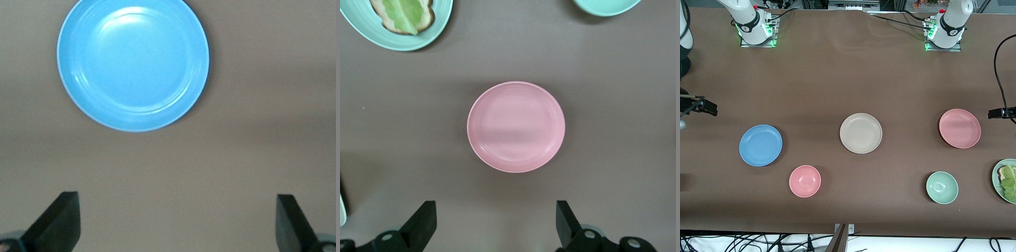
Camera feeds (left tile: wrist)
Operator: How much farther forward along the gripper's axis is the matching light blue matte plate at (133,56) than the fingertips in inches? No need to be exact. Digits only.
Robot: 12
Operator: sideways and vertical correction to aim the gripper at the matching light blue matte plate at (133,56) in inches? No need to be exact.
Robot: 3 to the left and 2 up
